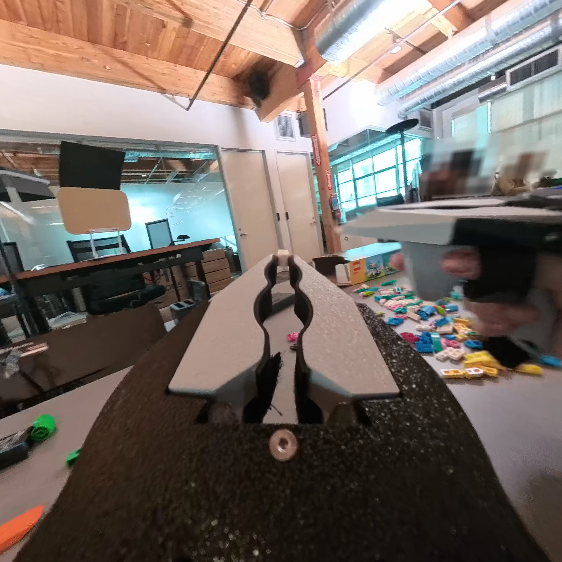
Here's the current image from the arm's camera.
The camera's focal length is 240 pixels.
<question>Let me know whether the spot at 450,70 is farther from the camera than 200 centimeters. Return a boolean.</question>
<answer>true</answer>
<question>Can you tell how far the spot at 10,79 is from the camera in centimetres? Reply in plain English.</question>
<answer>253 centimeters from the camera.</answer>
<question>Which is nearer to the camera, would you say: the spot at 243,190 or the spot at 317,35? Reply in plain English.</question>
<answer>The spot at 317,35, it seems.</answer>
<question>What's the range from the camera to the spot at 22,118 in centimetres? Reply in plain English.</question>
<answer>About 261 centimeters.</answer>
